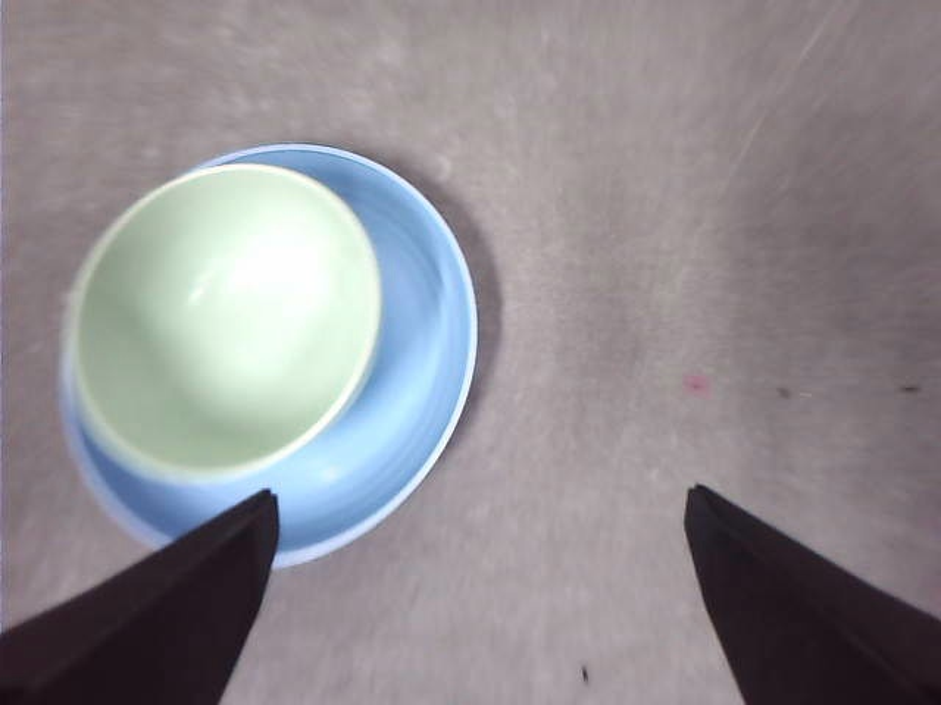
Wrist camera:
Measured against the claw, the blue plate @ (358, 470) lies left.
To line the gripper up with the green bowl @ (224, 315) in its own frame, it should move 5.3 inches left and 1.4 inches down.
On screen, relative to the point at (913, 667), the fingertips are higher.
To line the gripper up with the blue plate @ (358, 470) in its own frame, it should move 2.3 inches left and 3.7 inches down.
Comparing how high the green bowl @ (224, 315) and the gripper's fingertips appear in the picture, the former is higher.
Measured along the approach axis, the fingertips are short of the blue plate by 6.6 inches.
